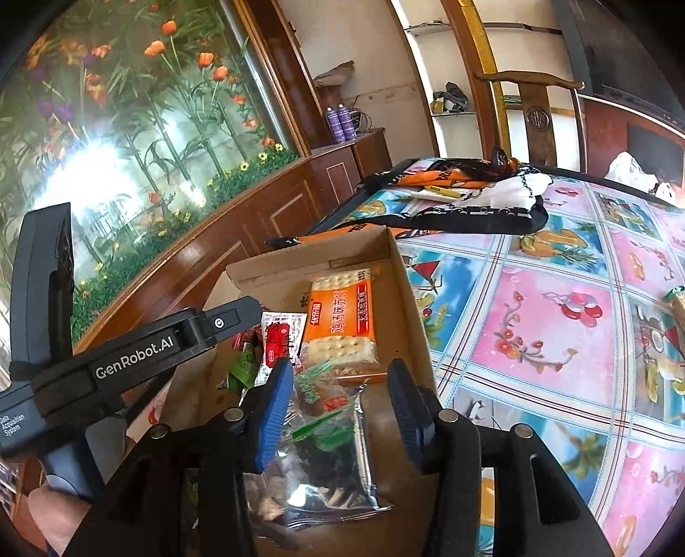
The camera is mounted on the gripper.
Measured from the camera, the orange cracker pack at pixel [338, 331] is 195mm away.
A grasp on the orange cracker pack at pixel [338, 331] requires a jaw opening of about 54mm.
